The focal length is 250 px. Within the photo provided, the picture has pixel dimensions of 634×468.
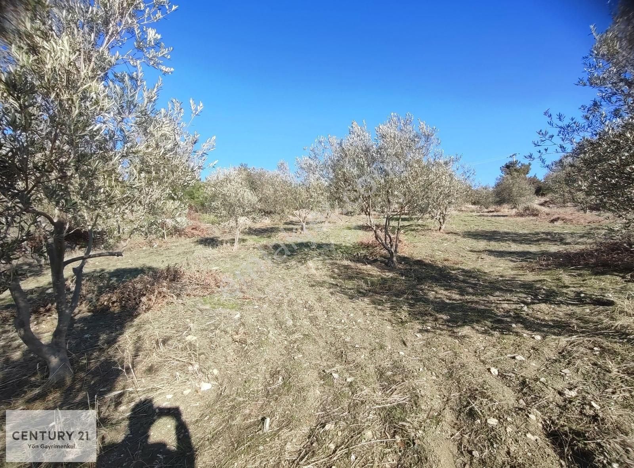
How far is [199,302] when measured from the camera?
28.7ft

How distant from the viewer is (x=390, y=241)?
13.0 meters

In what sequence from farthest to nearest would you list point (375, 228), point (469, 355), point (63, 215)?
1. point (375, 228)
2. point (469, 355)
3. point (63, 215)

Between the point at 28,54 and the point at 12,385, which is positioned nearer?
the point at 28,54

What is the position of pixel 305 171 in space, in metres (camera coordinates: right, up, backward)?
(-1.26, 6.91, -27.66)

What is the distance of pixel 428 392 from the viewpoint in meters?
4.25

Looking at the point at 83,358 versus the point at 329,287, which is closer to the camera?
the point at 83,358

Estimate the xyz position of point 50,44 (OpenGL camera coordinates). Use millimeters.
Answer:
(-3606, 2562, -3352)

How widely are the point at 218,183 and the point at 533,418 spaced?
20533 millimetres

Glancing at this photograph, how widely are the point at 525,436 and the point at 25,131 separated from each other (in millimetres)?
7583

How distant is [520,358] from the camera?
476 cm

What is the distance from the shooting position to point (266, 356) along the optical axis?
18.7 ft

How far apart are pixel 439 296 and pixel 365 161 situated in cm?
684

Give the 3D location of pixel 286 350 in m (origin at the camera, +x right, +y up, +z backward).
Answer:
(-0.73, -2.77, -5.93)

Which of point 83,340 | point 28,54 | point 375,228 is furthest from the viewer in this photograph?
point 375,228

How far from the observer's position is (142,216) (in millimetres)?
5215

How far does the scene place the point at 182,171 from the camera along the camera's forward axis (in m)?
6.29

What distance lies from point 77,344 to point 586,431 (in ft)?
32.4

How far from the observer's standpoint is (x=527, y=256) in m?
13.0

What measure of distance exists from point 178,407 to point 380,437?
11.2 ft

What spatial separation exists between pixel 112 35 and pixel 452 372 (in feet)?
31.2

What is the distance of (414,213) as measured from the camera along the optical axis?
509 inches

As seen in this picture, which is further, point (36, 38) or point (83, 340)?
point (83, 340)
